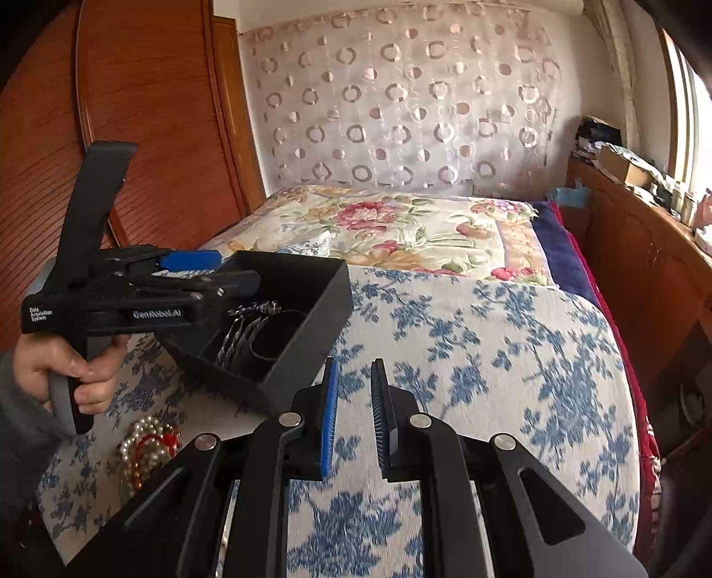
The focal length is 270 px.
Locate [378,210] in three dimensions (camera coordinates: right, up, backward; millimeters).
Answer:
(102, 394, -1158)

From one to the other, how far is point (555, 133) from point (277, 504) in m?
2.21

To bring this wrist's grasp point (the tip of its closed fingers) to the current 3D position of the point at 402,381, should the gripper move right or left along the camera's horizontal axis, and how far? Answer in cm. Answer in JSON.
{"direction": "right", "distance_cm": 3.4}

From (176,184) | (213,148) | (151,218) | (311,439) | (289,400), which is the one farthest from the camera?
(213,148)

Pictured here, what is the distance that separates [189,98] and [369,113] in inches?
49.66

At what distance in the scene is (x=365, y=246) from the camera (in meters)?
0.91

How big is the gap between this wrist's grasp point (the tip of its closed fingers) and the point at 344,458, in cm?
7.1

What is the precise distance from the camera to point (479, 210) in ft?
3.51

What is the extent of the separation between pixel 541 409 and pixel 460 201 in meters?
1.17

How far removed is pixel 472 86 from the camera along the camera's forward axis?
1.28 metres

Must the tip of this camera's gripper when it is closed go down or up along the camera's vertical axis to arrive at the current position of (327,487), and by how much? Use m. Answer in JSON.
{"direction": "down", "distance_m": 0.080}

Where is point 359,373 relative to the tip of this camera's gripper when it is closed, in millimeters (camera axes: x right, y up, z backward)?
(2, -20, -77)

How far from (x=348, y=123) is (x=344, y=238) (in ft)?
4.25

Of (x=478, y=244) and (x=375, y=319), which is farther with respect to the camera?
(x=478, y=244)

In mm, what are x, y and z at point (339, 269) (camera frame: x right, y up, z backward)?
(-12, 24, -214)

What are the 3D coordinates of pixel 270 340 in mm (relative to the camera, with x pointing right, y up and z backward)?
(-71, -35, -224)

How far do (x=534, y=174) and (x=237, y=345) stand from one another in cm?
210.2

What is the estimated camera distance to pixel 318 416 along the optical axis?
81 mm

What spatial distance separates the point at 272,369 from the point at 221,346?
4.55 inches

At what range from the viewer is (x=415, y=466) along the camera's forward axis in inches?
2.58

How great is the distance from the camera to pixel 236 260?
0.27m

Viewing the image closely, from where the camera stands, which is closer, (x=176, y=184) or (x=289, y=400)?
(x=289, y=400)

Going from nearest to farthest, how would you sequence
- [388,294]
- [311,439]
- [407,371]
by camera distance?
[311,439] → [407,371] → [388,294]

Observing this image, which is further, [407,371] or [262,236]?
[262,236]

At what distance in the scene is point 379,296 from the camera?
10.70 inches

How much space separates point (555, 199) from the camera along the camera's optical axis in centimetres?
119.7

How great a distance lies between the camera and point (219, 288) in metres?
0.16
